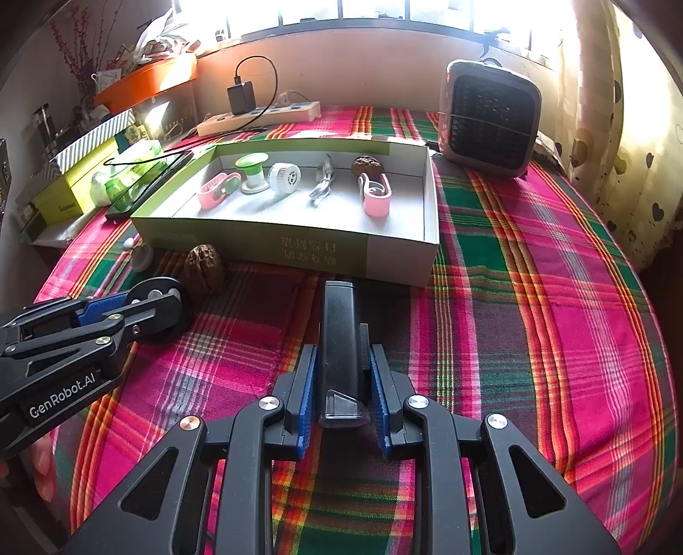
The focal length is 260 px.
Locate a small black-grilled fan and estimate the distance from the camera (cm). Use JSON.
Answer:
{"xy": [491, 115], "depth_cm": 20.0}

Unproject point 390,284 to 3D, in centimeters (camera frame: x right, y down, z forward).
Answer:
(3.1, -0.1, 15.8)

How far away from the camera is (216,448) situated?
2.43 inches

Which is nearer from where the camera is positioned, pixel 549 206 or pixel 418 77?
pixel 549 206

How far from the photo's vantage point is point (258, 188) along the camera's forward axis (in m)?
0.233

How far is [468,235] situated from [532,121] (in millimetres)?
171

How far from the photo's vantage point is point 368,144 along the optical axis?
8.90 inches

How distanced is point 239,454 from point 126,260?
23.6 centimetres

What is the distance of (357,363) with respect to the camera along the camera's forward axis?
10.2 centimetres

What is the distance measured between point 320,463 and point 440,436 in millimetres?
62

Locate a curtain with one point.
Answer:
(619, 128)

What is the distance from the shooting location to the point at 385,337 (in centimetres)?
13.6

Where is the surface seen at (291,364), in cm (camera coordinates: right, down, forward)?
(-2.5, 4.0, 12.8)

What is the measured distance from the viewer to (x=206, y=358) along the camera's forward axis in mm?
130

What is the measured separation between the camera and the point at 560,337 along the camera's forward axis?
0.123m

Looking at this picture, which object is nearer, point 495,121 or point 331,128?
point 495,121

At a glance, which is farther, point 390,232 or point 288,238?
point 390,232

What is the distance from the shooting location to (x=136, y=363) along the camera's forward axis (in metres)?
0.127

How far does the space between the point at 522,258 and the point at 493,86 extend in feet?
0.604
